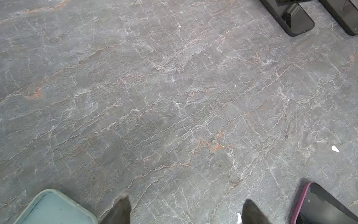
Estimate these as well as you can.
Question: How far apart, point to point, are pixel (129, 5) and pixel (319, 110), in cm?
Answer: 38.3

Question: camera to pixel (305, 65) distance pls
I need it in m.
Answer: 0.324

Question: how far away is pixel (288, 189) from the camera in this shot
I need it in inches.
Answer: 9.4

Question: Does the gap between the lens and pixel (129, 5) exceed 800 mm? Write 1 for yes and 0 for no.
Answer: 0

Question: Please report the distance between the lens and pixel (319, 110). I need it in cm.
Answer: 29.1

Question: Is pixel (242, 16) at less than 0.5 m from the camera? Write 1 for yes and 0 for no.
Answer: 1

